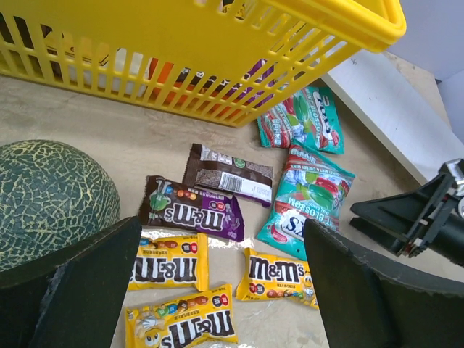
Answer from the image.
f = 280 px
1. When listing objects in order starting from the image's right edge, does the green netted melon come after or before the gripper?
After.
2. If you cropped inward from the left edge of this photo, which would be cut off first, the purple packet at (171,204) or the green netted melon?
The green netted melon.
